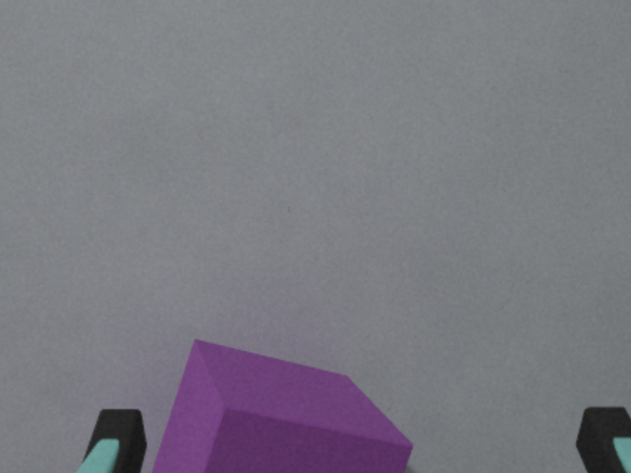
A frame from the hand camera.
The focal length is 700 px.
Input: What is the distance between the camera and the surface at <498, 394>? Tell me briefly.
Output: 30.3 centimetres from the camera.
Input: distance from camera to the surface at <429, 266>? Tell me briefly.
Output: 28.3 centimetres or so.
Input: Distance from the surface at <450, 176> to the surface at <429, 266>? Answer in a sentence.
Output: It's about 3.7 centimetres.
Input: Need depth of the surface at <147, 341> from the camera. Answer in a sentence.
Output: It's about 25.4 centimetres away.
Input: Along the viewing direction, how far away is the surface at <357, 319>? Answer in a sentence.
Output: It's 27.7 centimetres away.
